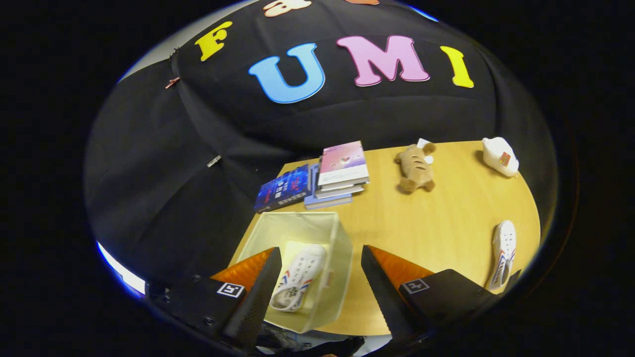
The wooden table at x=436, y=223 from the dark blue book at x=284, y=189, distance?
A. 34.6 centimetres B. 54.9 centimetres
B.
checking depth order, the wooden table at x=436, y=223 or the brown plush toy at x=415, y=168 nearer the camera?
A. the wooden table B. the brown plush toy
A.
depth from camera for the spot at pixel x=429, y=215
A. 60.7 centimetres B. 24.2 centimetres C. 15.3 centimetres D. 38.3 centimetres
D.
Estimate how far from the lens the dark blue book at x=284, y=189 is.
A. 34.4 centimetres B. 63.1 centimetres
B.
